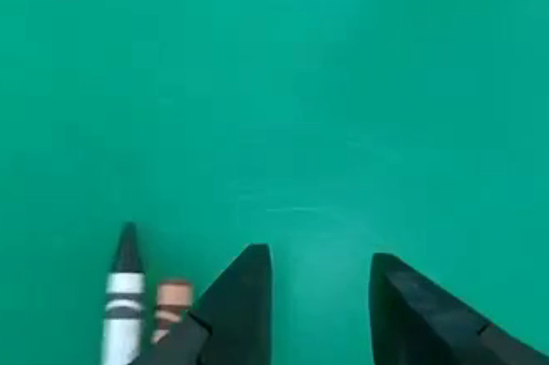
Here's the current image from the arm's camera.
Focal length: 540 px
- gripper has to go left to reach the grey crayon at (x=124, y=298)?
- Yes
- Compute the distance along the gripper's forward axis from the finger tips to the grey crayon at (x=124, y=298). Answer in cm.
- Around 2.1 centimeters to go.
